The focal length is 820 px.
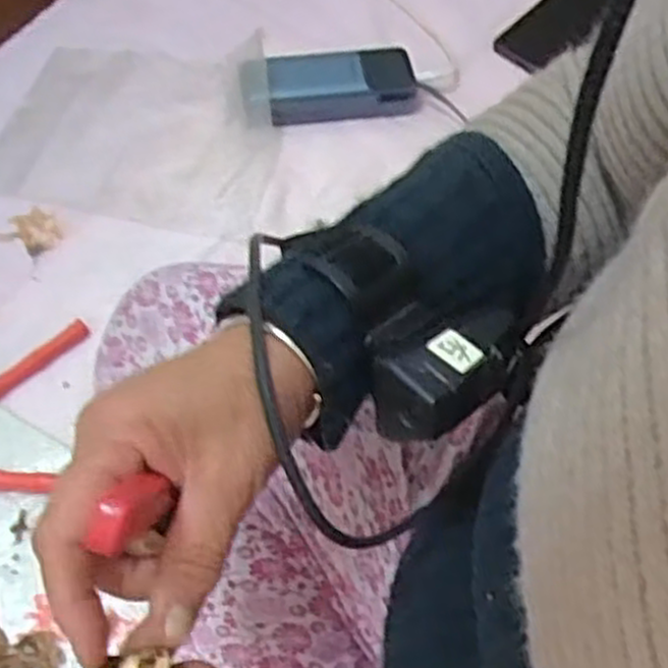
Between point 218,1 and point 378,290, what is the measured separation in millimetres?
631

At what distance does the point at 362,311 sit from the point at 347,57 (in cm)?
49.7

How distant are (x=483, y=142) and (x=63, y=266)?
41.5 centimetres

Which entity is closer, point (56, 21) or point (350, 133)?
point (350, 133)

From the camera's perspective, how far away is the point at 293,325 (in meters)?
0.30

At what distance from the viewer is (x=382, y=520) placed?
17.44 inches

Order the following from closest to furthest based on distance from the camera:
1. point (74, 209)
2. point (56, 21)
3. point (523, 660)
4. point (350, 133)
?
point (523, 660) < point (74, 209) < point (350, 133) < point (56, 21)

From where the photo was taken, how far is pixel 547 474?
0.831 ft

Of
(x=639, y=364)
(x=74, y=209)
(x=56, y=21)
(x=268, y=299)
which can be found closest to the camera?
(x=639, y=364)

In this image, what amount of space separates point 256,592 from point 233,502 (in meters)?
0.19

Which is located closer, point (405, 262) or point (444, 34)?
point (405, 262)

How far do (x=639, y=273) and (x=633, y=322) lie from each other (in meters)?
0.01

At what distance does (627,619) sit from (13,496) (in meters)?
0.47

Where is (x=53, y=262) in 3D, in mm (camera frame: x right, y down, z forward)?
(-227, -58, 656)

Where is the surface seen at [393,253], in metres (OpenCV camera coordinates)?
(0.023, -0.032, 0.318)

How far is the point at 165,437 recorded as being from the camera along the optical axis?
271 millimetres

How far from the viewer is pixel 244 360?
29.4 cm

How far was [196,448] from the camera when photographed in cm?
27.5

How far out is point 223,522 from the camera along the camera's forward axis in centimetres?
27.5

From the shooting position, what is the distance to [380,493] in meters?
0.44

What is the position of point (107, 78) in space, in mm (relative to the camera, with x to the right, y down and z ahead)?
(-213, -240, 759)

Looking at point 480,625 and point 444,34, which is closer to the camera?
point 480,625

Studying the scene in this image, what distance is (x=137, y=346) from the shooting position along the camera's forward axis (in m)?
0.48
